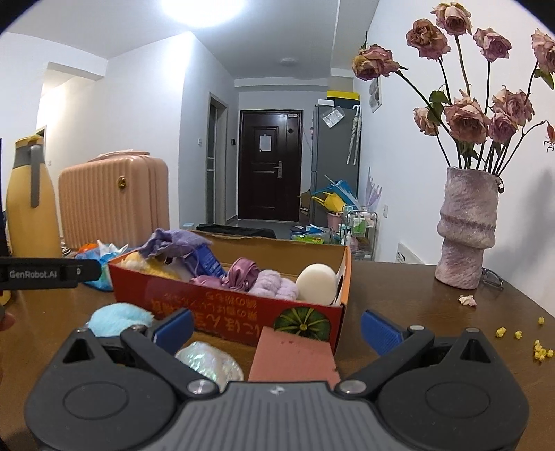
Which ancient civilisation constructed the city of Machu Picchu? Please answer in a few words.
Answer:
The Inca civilisation
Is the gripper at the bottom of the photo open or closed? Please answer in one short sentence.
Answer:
The gripper is open.
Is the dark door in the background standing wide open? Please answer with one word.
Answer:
No
what depth is the pink block near <292, 357> at
Use metres. Format: JSON
Answer:
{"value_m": 0.20}
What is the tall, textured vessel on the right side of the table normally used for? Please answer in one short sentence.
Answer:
It is normally used for holding and displaying flowers.
